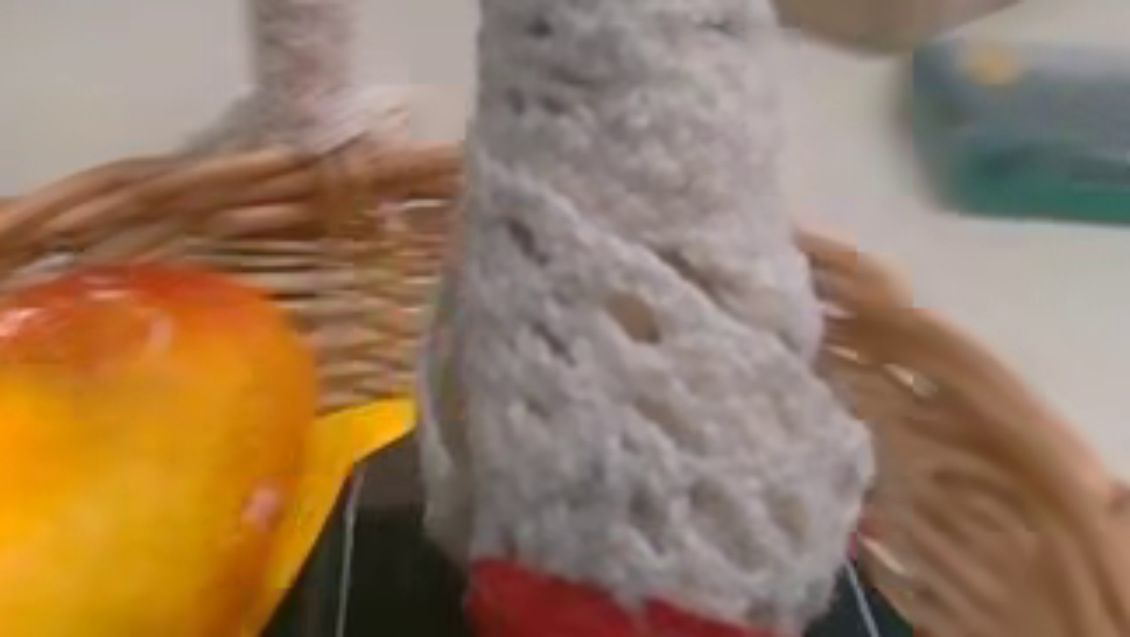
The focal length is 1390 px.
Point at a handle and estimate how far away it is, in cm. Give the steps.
Pixel: (620, 225)
Endpoints: (428, 364), (816, 364)
Apparent span = 816 - 428 = 388 px
True span ≈ 1.8 cm
Depth = focal length · true span / apparent span = 1390 · 1.8 / 388 = 6.4 cm
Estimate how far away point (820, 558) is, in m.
0.061
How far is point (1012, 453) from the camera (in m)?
0.210
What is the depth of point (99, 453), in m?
0.166
